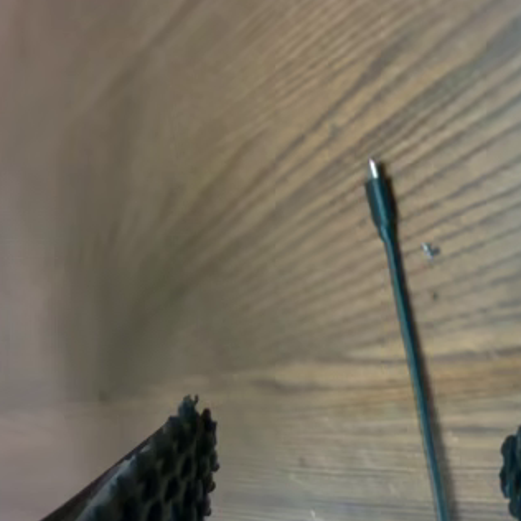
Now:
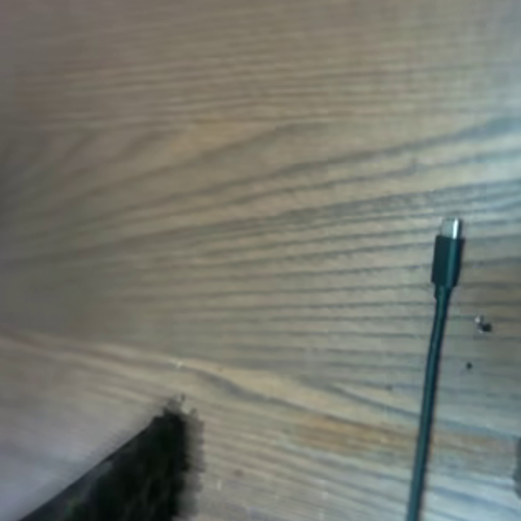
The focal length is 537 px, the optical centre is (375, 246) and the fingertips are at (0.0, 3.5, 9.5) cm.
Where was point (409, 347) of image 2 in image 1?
[386, 296]
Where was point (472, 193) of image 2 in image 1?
[382, 132]
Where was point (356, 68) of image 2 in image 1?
[272, 70]
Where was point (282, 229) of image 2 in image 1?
[268, 231]
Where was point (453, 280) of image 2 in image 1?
[390, 218]
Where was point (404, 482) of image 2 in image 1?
[419, 432]
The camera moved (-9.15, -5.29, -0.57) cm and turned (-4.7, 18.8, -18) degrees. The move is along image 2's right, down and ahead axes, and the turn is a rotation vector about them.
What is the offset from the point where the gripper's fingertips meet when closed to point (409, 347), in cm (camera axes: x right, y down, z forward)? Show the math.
Match in image 1: (386, 296)
Lens distortion: small
With the camera's turn undone = (386, 296) rotated by (4.7, -18.8, 18) degrees = (198, 226)
Shift in x = 198 − 409 = -211 px
Pixels from centre = 198 − 375 = -177 px
Depth = (focal length × move right − pixels from centre × move ahead) / shift = (537 × (-9.15) − (-177) × (-0.57)) / (-211) = (-4913.55 − 100.89) / (-211) = -5014.44 / (-211) = 23.8 cm
Right of the camera = (x − centre x) × depth / focal length = (409 − 375) × 23.8 / 537 = 1.5 cm
Down from the camera = (y − centre y) × depth / focal length = (347 − 246) × 23.8 / 537 = 4.5 cm
From the fingertips = (right, down, depth) − fingertips = (1.5, 4.5, 23.8) − (0.0, 3.5, 9.5) = (1.5, 1.0, 14.3) cm
Between the fingers? no
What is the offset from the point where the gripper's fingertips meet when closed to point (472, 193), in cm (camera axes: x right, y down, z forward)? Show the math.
Match in image 1: (382, 132)
Lens distortion: small
With the camera's turn undone = (382, 132) rotated by (4.7, -18.8, 18) degrees = (247, 59)
Shift in x = 247 − 472 = -225 px
Pixels from centre = 247 − 375 = -128 px
Depth = (focal length × move right − pixels from centre × move ahead) / shift = (537 × (-9.15) − (-128) × (-0.57)) / (-225) = (-4913.55 − 72.96) / (-225) = -4986.51 / (-225) = 22.2 cm
Right of the camera = (x − centre x) × depth / focal length = (472 − 375) × 22.2 / 537 = 4.0 cm
Down from the camera = (y − centre y) × depth / focal length = (193 − 246) × 22.2 / 537 = -2.2 cm
From the fingertips = (right, down, depth) − fingertips = (4.0, -2.2, 22.2) − (0.0, 3.5, 9.5) = (4.0, -5.7, 12.7) cm
Between the fingers? no
